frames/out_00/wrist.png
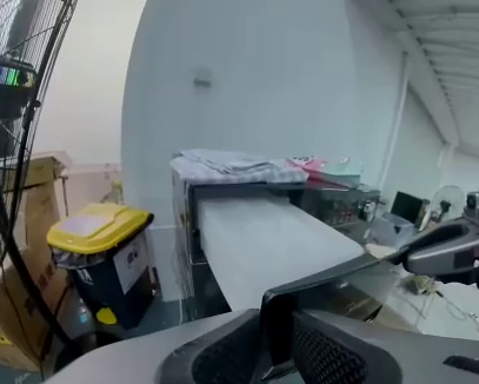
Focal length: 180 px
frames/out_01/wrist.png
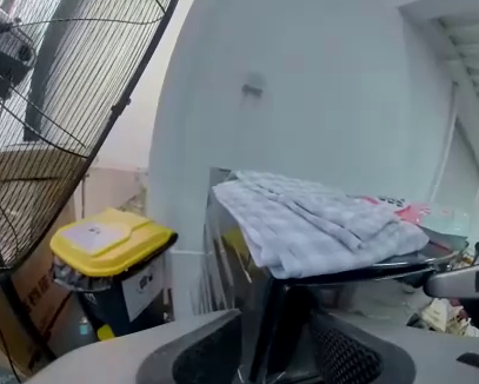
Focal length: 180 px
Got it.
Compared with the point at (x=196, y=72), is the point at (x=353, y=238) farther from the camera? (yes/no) No
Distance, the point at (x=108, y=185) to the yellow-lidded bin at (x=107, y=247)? 708 millimeters
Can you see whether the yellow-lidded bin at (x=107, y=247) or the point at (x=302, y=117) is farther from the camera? The point at (x=302, y=117)
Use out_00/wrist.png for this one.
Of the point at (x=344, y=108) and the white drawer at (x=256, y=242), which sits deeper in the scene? The point at (x=344, y=108)
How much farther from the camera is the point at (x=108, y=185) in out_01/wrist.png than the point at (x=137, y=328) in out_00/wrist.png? 304 millimeters
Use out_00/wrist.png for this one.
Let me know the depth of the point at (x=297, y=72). 1028 millimeters
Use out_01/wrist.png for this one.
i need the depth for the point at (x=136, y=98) 977 millimeters
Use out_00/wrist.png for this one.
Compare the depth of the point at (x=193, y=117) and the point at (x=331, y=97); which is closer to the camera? The point at (x=193, y=117)
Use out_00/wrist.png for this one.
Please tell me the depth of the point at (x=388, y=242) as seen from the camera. 1205 millimeters
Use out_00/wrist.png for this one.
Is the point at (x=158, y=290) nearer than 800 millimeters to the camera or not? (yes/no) No
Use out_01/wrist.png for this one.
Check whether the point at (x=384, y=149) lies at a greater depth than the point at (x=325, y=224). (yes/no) Yes
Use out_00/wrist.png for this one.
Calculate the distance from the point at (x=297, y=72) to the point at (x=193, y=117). 708 millimeters
